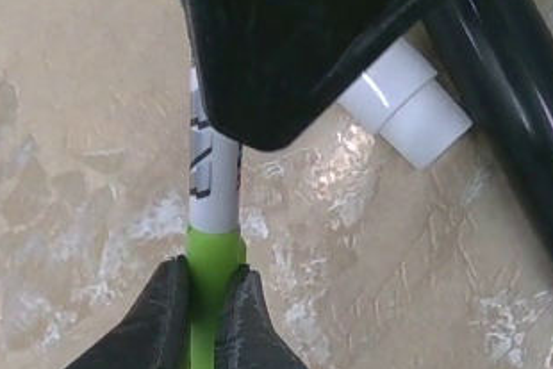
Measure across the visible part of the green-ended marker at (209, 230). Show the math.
Real size ≈ 1.0 cm
Opposite edges: (188, 230), (239, 230)
Size in pixels = 239 - 188 = 51 px
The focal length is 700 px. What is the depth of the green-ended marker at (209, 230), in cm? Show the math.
Distance = focal length · real size / size in pixels = 700 · 1.0 / 51 = 13.7 cm
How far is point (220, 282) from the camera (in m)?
0.140
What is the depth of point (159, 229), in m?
0.278
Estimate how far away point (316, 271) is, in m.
0.260
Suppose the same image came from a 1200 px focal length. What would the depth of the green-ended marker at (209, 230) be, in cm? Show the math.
Distance = focal length · real size / size in pixels = 1200 · 1.0 / 51 = 23.5 cm
